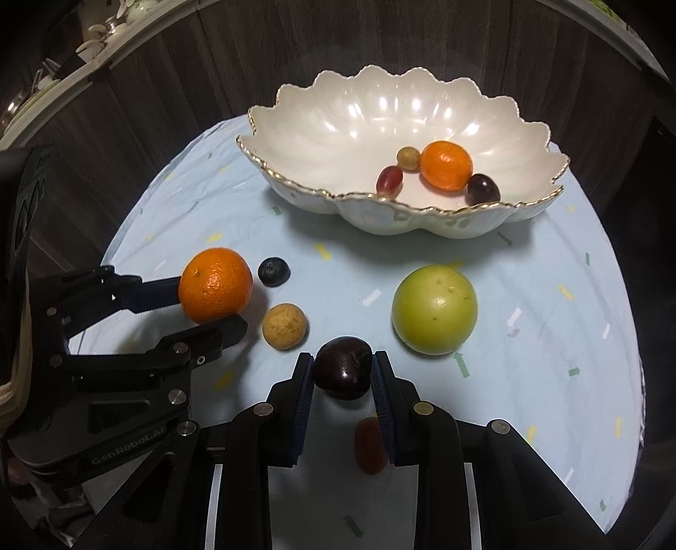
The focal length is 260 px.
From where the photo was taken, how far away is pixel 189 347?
100mm

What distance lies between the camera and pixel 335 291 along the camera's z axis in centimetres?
17.1

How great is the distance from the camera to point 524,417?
0.371ft

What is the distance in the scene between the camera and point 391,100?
25.5cm

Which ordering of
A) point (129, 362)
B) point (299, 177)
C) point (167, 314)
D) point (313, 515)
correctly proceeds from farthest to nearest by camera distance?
point (299, 177) > point (167, 314) > point (313, 515) > point (129, 362)

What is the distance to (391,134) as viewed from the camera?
25.3cm

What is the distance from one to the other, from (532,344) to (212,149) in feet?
1.356

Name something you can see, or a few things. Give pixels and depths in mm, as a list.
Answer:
- dark plum (343,373): 107 mm
- green apple (434,314): 116 mm
- small tan fruit (284,327): 142 mm
- red grape (370,444): 113 mm
- light blue cloth (549,339): 132 mm
- dark blueberry (273,272): 173 mm

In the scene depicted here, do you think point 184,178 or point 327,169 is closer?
point 327,169

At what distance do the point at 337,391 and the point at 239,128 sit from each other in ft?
1.263

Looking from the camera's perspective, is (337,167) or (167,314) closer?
(167,314)

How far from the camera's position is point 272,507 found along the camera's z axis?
0.106 meters

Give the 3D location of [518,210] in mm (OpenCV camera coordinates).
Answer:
(104, -48, 123)

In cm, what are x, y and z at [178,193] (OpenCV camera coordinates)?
(-19.2, -11.5, 24.8)

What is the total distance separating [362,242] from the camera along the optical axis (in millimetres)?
187

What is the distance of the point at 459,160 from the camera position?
172 millimetres

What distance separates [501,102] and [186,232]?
0.363 m

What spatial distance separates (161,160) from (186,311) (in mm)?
800
